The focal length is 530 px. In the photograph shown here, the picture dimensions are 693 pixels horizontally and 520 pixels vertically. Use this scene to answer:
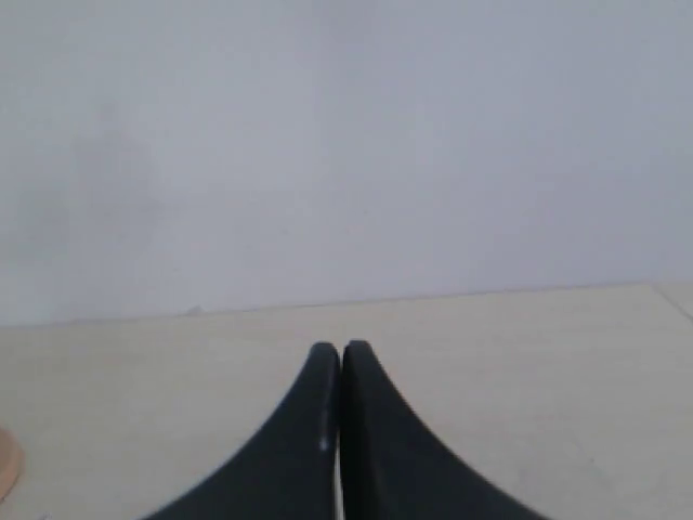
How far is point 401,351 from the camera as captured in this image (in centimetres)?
59.1

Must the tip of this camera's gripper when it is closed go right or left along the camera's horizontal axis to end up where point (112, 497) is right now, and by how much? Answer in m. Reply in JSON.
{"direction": "left", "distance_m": 0.188}

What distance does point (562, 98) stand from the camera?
59.0cm

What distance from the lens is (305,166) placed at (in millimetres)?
625

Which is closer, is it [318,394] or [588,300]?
[318,394]

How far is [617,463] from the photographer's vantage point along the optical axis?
0.422 meters

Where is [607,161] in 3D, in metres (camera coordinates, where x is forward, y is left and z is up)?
(0.619, -0.303, 0.086)

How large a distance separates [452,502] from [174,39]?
0.595 metres

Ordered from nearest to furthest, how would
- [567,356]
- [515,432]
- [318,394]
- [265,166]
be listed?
[318,394] → [515,432] → [567,356] → [265,166]

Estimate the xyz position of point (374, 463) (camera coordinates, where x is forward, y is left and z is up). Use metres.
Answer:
(0.072, -0.004, -0.030)

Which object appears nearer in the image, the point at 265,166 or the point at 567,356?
the point at 567,356

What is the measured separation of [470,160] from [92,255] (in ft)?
1.569

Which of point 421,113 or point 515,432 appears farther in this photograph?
point 421,113

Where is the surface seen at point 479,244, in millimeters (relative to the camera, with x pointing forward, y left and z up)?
(664, -167, -10)

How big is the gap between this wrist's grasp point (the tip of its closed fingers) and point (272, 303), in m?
0.590

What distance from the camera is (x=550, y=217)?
648mm

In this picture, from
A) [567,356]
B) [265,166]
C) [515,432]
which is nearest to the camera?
[515,432]

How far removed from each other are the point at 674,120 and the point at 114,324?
0.722 m

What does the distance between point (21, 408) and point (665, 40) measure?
77.3 cm

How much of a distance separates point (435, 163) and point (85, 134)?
15.88 inches

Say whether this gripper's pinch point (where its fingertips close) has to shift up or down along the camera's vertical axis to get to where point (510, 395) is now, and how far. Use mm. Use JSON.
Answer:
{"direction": "down", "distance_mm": 119}

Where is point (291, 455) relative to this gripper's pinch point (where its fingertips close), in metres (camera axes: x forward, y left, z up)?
(-0.047, 0.007, 0.002)

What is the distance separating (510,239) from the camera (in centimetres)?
66.1

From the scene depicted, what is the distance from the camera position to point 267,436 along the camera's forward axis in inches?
3.10

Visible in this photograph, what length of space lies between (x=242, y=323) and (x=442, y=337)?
0.253 meters

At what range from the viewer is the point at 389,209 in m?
0.646

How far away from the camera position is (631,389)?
1.640 ft
